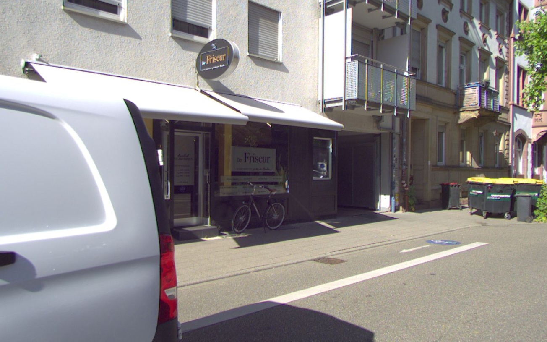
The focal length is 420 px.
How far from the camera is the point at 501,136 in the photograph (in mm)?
23708

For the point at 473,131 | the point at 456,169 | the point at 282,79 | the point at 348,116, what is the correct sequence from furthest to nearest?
the point at 473,131
the point at 456,169
the point at 348,116
the point at 282,79

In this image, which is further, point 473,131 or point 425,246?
point 473,131

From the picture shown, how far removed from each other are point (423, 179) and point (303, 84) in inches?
321

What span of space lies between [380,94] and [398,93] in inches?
39.0

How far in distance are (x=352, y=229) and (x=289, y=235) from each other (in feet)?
6.69

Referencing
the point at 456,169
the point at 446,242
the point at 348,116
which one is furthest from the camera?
the point at 456,169

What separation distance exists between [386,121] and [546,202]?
241 inches

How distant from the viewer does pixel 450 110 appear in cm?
1870

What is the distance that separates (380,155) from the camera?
15.5 m

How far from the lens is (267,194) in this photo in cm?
1070

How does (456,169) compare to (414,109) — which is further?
(456,169)

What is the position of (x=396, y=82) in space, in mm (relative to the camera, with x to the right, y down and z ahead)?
(3618, -2548, 12817)

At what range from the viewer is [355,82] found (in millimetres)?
11463

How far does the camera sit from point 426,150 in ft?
57.1

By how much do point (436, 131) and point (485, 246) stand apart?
30.5 feet

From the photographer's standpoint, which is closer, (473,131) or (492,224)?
(492,224)

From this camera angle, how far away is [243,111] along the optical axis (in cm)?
812

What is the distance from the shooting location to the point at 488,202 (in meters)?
15.0

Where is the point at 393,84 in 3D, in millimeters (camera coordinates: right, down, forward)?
(3482, -2426, 12595)

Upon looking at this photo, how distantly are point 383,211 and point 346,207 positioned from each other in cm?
150

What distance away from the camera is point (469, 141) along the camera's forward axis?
20.6 meters

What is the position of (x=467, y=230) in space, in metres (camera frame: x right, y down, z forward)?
(5.20, 1.55, 11.90)
